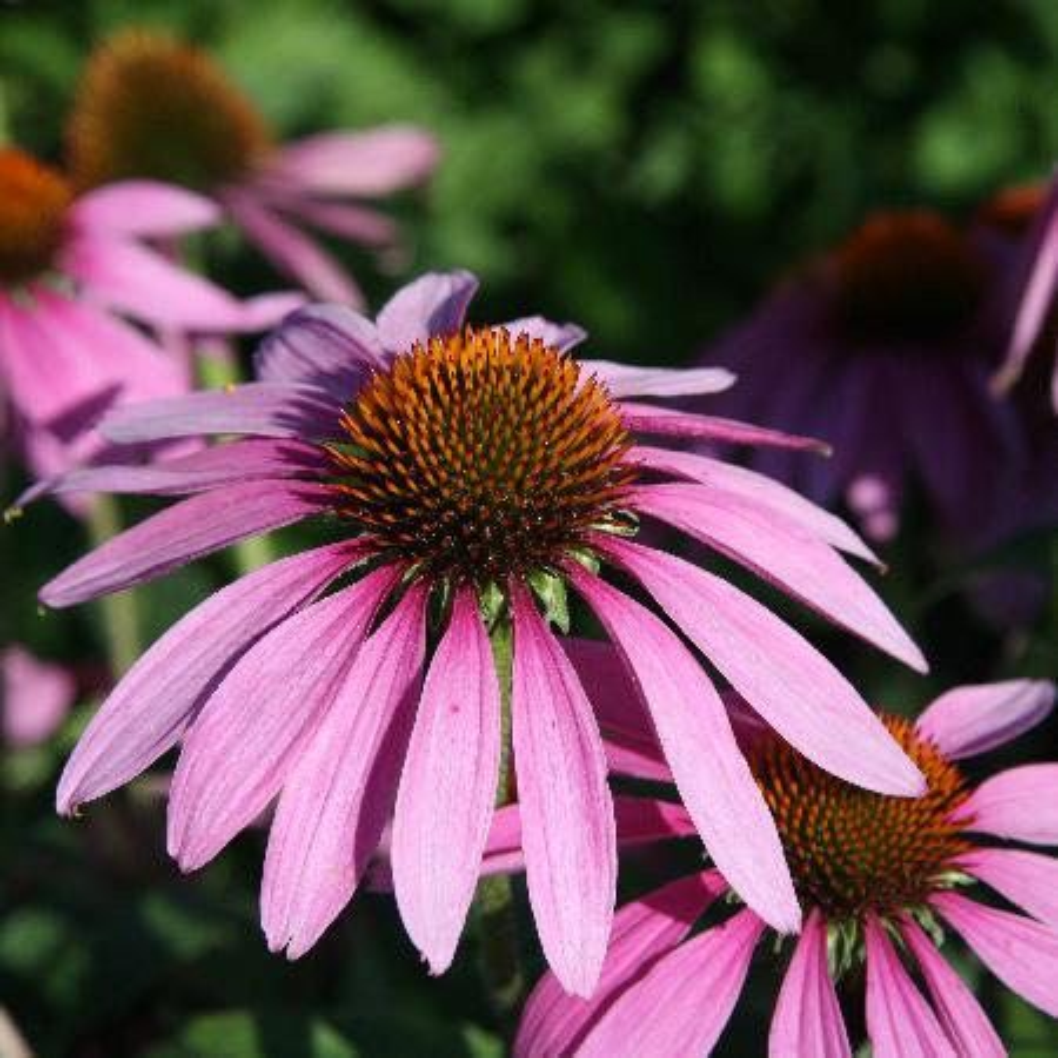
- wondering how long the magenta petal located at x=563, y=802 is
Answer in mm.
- About 41 mm.
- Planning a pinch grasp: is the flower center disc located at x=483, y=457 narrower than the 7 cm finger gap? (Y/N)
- Y
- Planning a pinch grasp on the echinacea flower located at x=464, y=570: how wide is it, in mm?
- Close to 93 mm.
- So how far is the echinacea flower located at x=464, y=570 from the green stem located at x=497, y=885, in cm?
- Roughly 3.5 cm in a straight line.
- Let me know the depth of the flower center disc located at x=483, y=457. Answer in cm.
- 31.5 cm, roughly.
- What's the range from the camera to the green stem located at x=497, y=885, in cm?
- 30.8 cm from the camera.
